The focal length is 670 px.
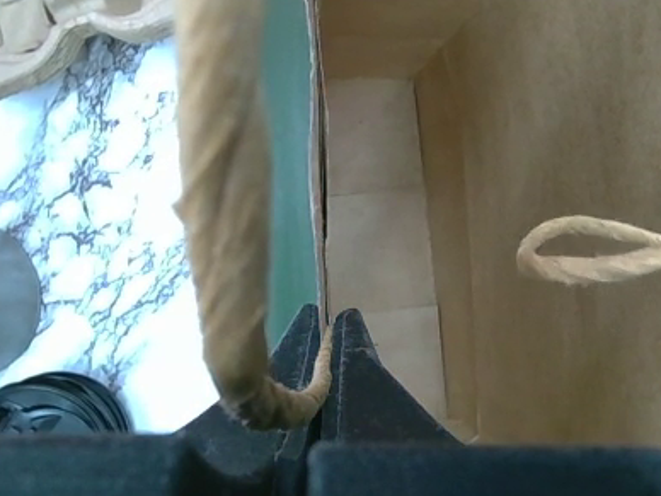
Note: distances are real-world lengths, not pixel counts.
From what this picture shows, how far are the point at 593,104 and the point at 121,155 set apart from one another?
12.58 inches

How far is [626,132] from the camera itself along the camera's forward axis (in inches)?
8.12

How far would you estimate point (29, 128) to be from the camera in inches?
18.00

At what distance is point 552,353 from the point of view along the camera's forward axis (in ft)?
0.86

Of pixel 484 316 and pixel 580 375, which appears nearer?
pixel 580 375

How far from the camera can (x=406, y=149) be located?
1.271 ft

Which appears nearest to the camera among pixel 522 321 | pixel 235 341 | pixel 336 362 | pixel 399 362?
pixel 235 341

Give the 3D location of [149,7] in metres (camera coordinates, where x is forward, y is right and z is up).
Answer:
(0.380, -0.103, 0.136)

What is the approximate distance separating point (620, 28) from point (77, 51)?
0.32 meters

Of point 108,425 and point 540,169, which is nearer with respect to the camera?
point 540,169

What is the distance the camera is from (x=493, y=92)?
289 mm

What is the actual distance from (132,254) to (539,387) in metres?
0.28

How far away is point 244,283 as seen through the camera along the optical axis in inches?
2.53

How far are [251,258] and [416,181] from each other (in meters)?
0.33

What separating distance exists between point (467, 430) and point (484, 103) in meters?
0.17

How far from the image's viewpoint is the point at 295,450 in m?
0.07

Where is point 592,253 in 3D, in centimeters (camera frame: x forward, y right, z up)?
(22.7, 9.1, -0.2)

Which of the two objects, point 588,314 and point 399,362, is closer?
point 588,314

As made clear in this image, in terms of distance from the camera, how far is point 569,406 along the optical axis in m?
0.25

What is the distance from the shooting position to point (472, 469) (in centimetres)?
3.3

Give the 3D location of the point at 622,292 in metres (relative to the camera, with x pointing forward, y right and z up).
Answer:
(0.213, 0.096, -0.014)

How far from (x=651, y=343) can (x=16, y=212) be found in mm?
407

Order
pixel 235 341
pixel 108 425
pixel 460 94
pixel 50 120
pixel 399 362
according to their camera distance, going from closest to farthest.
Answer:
pixel 235 341, pixel 460 94, pixel 399 362, pixel 108 425, pixel 50 120
